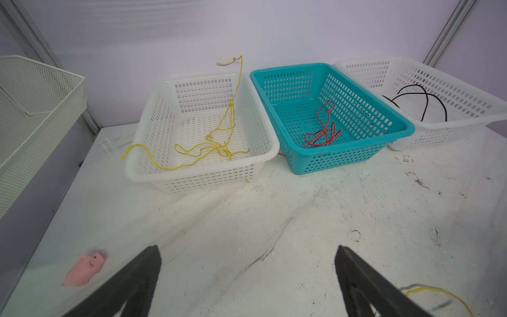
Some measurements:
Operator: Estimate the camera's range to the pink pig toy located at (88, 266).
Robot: 26.9 cm
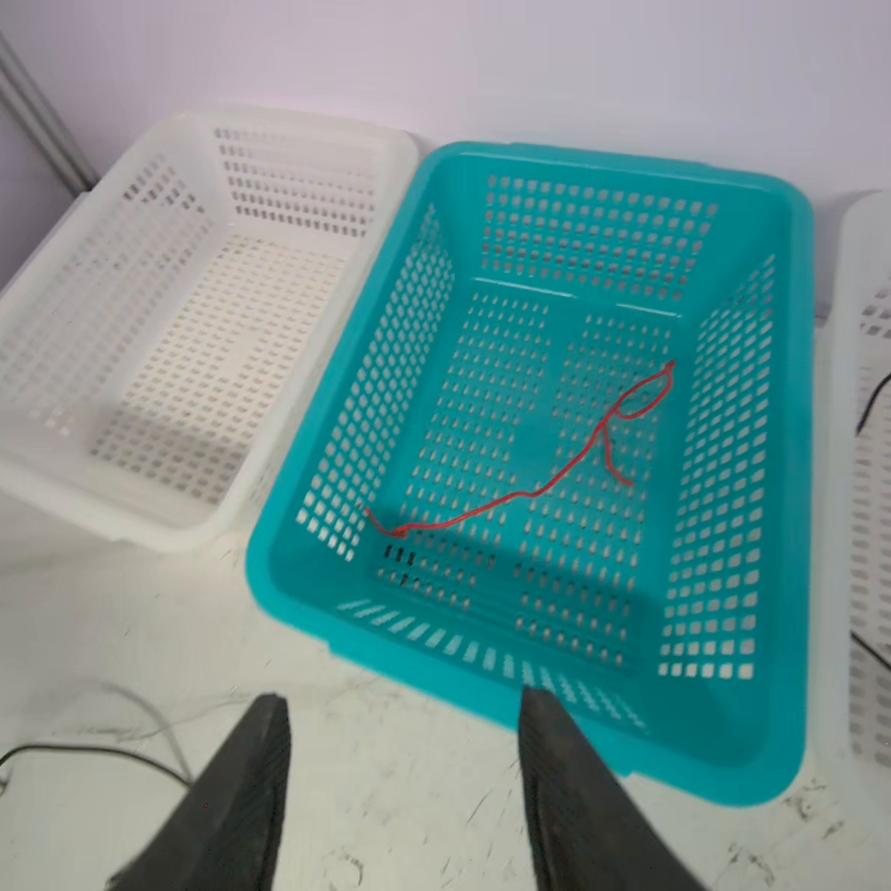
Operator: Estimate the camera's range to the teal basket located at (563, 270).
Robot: 42.1 cm
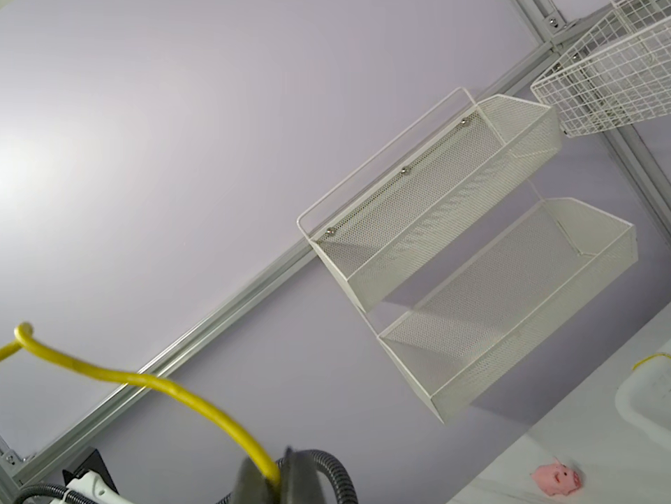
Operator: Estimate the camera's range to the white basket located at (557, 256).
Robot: 69.9 cm
